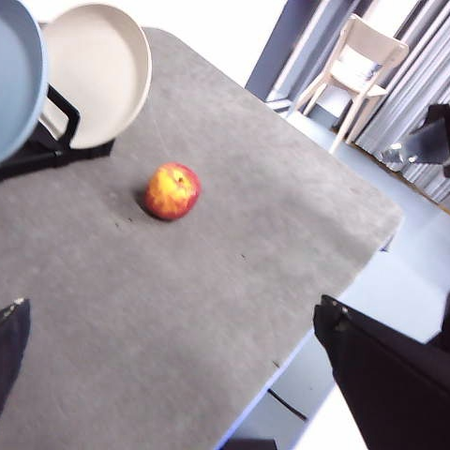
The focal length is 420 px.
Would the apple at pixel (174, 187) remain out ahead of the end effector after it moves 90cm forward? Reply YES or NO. NO.
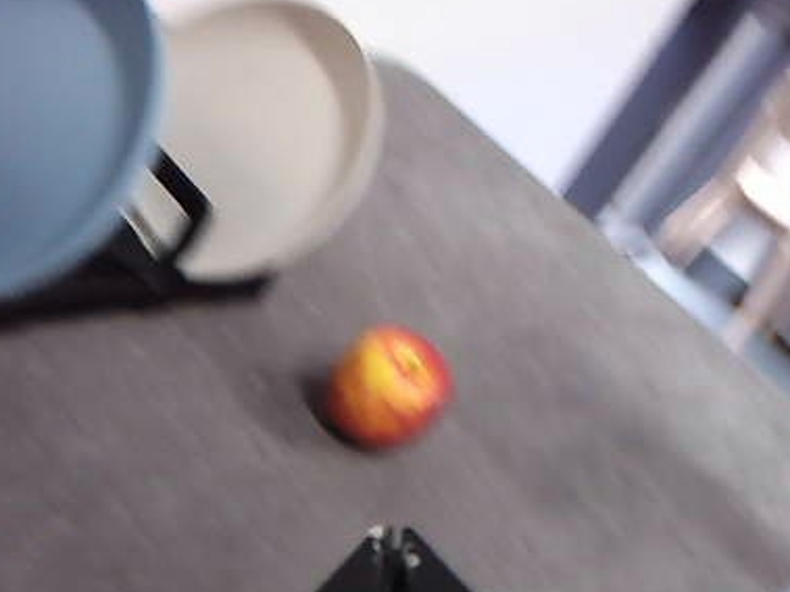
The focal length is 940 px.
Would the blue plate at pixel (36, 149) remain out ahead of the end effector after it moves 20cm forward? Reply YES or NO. YES.
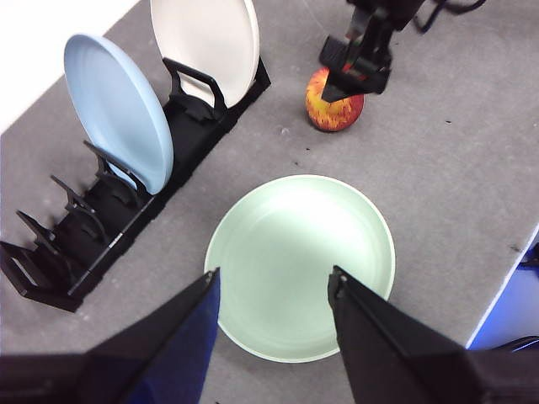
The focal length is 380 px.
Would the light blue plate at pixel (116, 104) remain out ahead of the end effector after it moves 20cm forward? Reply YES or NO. YES.
